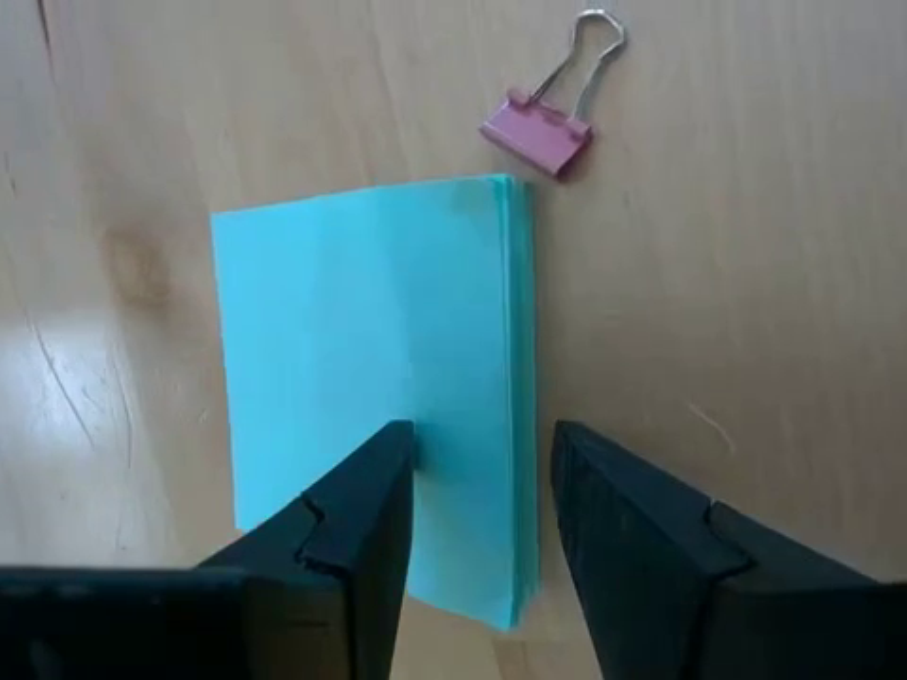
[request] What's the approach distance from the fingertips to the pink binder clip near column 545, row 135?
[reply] 0.011 m
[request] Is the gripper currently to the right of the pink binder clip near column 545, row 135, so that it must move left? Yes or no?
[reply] No
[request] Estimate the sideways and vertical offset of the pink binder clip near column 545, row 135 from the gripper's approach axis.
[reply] Right 0.012 m; up 0.054 m
